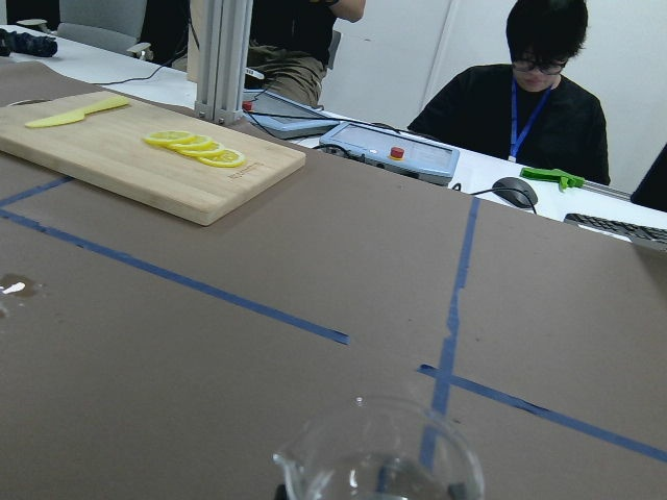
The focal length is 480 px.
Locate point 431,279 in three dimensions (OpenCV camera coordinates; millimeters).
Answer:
(92, 30, 453)

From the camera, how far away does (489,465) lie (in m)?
0.278

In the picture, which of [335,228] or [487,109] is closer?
[335,228]

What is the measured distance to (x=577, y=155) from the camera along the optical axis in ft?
4.571

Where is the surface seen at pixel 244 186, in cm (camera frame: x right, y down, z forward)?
(-9.5, -6.5, 51.0)

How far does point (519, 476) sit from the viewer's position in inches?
10.82

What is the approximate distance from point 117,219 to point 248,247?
12.1cm

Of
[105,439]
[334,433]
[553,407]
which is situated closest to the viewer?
[105,439]

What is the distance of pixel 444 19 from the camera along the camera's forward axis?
231.4 centimetres

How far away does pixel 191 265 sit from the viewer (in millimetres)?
396

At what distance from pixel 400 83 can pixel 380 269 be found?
2.242 m

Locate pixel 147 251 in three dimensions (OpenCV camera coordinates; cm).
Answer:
(-15.5, 0.3, 40.0)

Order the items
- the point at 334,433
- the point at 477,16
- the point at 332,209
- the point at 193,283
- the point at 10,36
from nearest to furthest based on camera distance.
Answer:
the point at 334,433
the point at 193,283
the point at 332,209
the point at 10,36
the point at 477,16

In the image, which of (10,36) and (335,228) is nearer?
(335,228)

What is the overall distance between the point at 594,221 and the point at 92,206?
2.929ft

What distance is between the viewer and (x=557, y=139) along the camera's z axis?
1.390m

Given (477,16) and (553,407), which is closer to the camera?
(553,407)

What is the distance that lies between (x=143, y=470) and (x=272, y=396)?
0.269ft

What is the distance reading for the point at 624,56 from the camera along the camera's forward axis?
216.6cm

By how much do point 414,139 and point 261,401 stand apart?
0.997 m

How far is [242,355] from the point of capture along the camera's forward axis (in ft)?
1.038

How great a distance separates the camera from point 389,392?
313 mm

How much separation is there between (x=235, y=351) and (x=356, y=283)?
13.9cm
